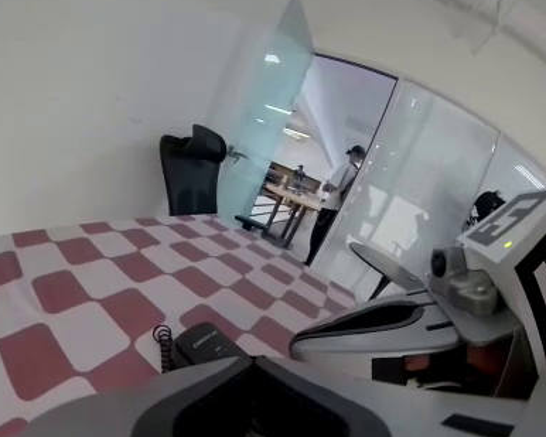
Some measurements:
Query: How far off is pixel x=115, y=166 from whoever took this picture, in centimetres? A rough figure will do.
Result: Roughly 86 centimetres
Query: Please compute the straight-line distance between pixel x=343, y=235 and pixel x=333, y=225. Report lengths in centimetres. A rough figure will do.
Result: Roughly 14 centimetres
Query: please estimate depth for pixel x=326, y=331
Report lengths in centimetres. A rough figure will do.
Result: Roughly 14 centimetres
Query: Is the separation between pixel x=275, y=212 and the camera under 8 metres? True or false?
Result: True
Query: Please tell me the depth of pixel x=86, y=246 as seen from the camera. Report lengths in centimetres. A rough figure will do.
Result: Roughly 30 centimetres
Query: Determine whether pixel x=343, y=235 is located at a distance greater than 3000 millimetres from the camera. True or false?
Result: False
